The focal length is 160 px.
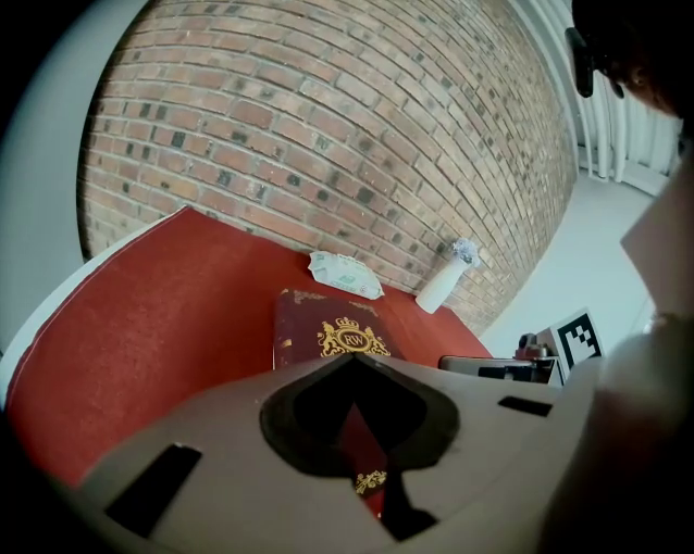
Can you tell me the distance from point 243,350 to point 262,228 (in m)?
0.351

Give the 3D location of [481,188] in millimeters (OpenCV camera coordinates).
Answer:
(523, -346, 484)

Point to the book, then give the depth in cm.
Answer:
(331, 331), 18.2 cm

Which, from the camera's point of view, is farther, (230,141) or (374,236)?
(374,236)

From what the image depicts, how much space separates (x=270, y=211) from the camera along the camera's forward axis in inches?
15.62

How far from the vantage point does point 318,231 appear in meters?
0.459

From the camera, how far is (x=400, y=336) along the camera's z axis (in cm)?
36.6

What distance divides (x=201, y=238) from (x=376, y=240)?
469 millimetres

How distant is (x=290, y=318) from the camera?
0.169 metres

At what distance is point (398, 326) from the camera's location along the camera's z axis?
0.399 m

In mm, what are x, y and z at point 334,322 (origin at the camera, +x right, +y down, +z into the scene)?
(-15, 56, 198)

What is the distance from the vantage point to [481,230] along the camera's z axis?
0.598 metres

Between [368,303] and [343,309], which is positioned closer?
[343,309]

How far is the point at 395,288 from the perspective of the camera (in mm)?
635

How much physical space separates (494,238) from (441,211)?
42.9cm

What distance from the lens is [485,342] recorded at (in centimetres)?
125.5

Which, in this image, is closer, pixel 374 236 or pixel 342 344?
pixel 342 344

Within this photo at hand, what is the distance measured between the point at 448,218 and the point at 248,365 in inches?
27.09
